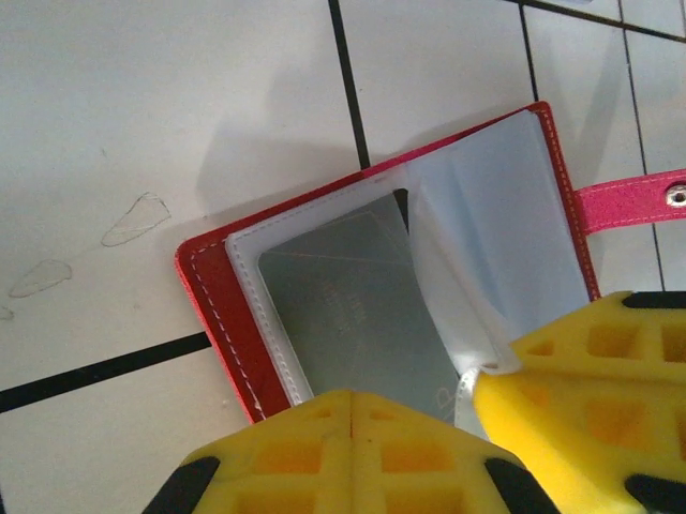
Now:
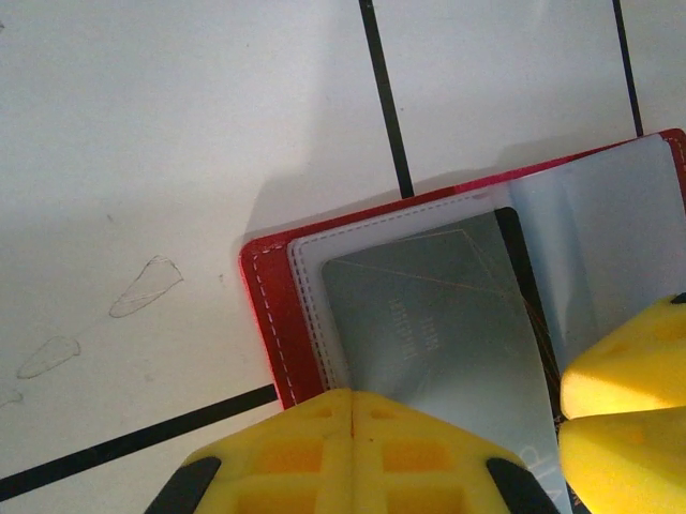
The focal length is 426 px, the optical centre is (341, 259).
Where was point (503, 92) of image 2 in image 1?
[441, 89]
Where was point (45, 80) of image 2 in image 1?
[46, 18]
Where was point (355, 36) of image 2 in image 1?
[323, 24]
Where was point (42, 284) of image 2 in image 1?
[36, 208]
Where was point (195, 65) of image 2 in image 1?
[187, 27]
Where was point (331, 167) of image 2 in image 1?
[302, 132]
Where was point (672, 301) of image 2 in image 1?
moved
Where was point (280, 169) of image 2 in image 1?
[259, 129]
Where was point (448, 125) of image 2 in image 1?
[398, 110]
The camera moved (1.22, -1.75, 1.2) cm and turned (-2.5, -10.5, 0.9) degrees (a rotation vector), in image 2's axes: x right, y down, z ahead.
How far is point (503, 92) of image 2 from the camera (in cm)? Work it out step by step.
Same point in image 1: (441, 89)
Lens distortion: small
Without the rotation = (441, 89) rotated by (2.5, 10.5, -0.9) degrees = (528, 53)
Parallax in y = 53 - 92 = -39 px
Pixels from centre = 53 - 259 = -206 px
Depth = (focal length * move down - pixels from centre * move ahead) / parallax = (426 * (-1.75) - (-206) * 1.2) / (-39) = (-745.5 - (-247.2)) / (-39) = -498.3 / (-39) = 12.8 cm
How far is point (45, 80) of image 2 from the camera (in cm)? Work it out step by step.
Same point in image 1: (46, 18)
Lens distortion: small
Without the rotation = (46, 18) rotated by (2.5, 10.5, -0.9) degrees = (141, 23)
Parallax in x = 141 - 45 = 96 px
Pixels from centre = 141 - 341 = -200 px
Depth = (focal length * move right - pixels from centre * move ahead) / parallax = (426 * 1.22 - (-200) * 1.2) / 96 = (519.72 - (-240)) / 96 = 759.72 / 96 = 7.9 cm
